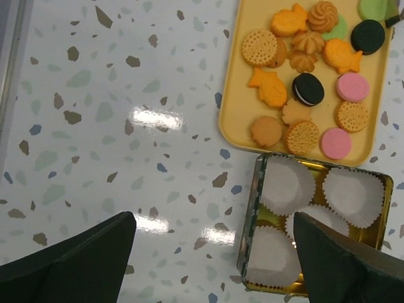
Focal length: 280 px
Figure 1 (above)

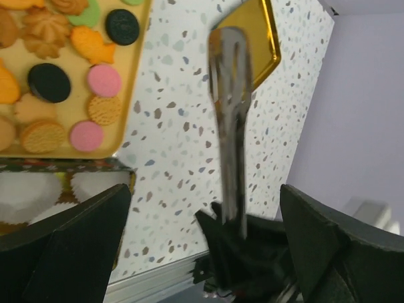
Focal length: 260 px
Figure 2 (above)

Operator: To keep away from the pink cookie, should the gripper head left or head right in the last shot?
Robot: right
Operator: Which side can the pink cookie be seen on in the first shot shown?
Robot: right
